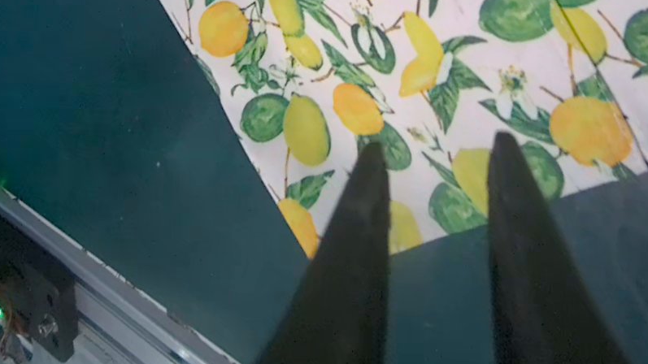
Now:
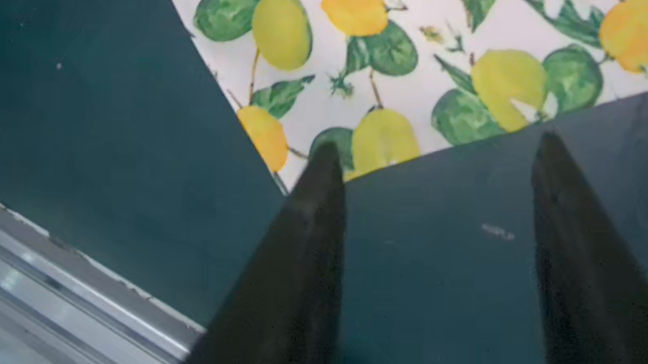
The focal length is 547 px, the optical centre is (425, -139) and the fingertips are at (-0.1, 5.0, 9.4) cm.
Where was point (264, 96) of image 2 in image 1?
[295, 190]
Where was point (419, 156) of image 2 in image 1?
[422, 243]
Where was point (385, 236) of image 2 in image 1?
[423, 318]
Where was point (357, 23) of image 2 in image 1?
[361, 124]
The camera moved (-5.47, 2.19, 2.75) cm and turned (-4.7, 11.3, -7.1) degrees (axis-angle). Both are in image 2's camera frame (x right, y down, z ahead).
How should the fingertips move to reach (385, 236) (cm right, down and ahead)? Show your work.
Same point in image 1: (423, 318)
Lens distortion: small
Without the rotation = (423, 318) rotated by (4.7, -11.3, 7.1) degrees = (265, 248)
Disparity in x = 265 − 385 = -120 px
Pixels from centre = 265 − 425 = -160 px
Depth = (focal length × move right − pixels from centre × move ahead) / disparity = (547 × (-5.47) − (-160) × 2.75) / (-120) = (-2992.09 − (-440)) / (-120) = -2552.09 / (-120) = 21.3 cm
Right of the camera ≈ -1.5 cm
Down from the camera ≈ 13.8 cm
Offset = (right, down, depth) − fingertips = (-1.5, 13.8, 21.3) − (-0.1, 5.0, 9.4) = (-1.4, 8.8, 11.9) cm
Between the fingers? no
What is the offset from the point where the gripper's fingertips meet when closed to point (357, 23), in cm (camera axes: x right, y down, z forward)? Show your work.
Same point in image 1: (361, 124)
Lens distortion: small
Without the rotation = (361, 124) rotated by (4.7, -11.3, 7.1) degrees = (222, 65)
Disparity in x = 222 − 357 = -135 px
Pixels from centre = 222 − 425 = -203 px
Depth = (focal length × move right − pixels from centre × move ahead) / disparity = (547 × (-5.47) − (-203) × 2.75) / (-135) = (-2992.09 − (-558.25)) / (-135) = -2433.84 / (-135) = 18.0 cm
Right of the camera ≈ -2.2 cm
Down from the camera ≈ 5.0 cm
Offset = (right, down, depth) − fingertips = (-2.2, 5.0, 18.0) − (-0.1, 5.0, 9.4) = (-2.1, 0.0, 8.6) cm
Between the fingers? no
